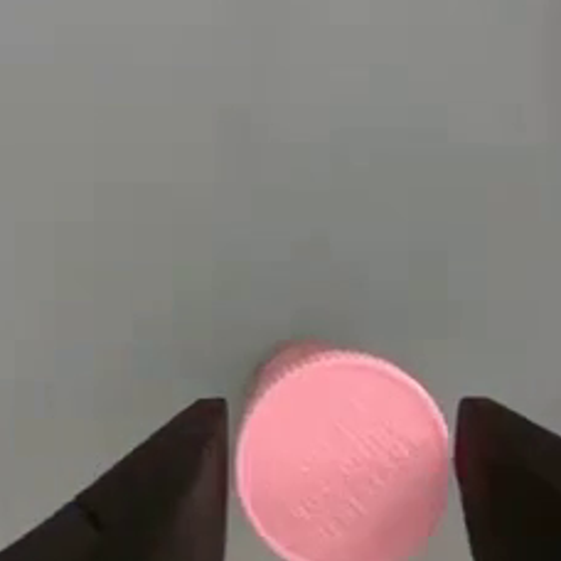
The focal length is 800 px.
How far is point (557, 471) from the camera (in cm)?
8.2
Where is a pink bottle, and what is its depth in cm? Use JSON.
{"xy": [340, 458], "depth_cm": 9.5}
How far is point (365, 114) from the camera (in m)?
0.156
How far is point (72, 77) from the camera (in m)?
0.154
